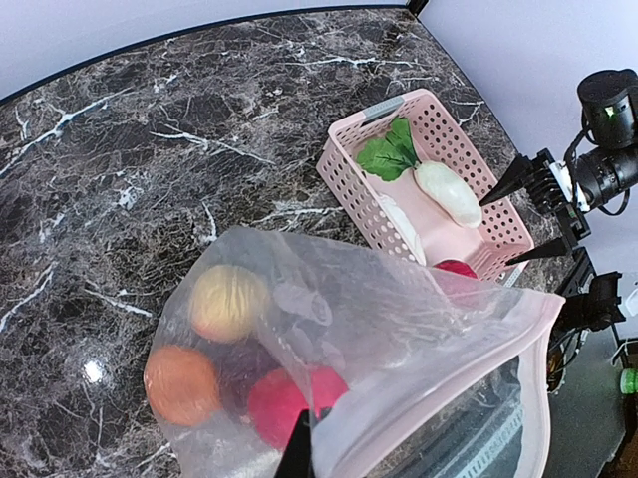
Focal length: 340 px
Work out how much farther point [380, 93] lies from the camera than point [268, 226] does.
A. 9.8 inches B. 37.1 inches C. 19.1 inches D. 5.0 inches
D
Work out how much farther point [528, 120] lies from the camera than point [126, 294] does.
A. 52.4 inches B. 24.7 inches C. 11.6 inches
C
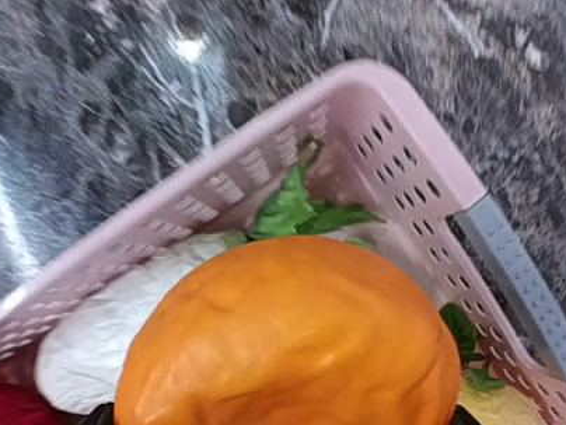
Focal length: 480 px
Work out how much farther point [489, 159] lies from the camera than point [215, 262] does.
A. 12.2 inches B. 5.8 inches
B
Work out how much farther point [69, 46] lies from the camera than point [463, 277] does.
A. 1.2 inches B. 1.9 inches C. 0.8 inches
B
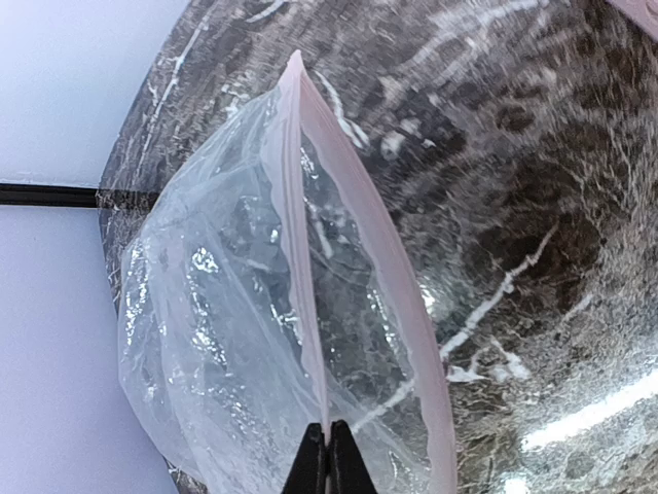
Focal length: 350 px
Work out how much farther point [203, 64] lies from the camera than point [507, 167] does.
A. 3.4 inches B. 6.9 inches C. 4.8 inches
B
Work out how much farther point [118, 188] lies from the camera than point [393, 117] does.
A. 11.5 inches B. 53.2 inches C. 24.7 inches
A
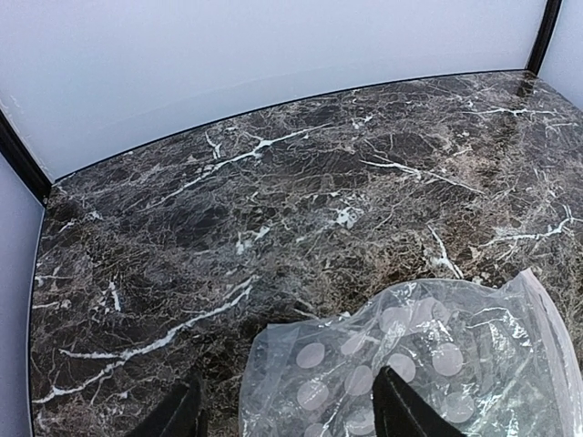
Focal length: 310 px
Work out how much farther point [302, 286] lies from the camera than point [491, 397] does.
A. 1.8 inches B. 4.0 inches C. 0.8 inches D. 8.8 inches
B
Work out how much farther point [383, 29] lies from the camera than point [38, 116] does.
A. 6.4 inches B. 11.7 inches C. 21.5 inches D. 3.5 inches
D
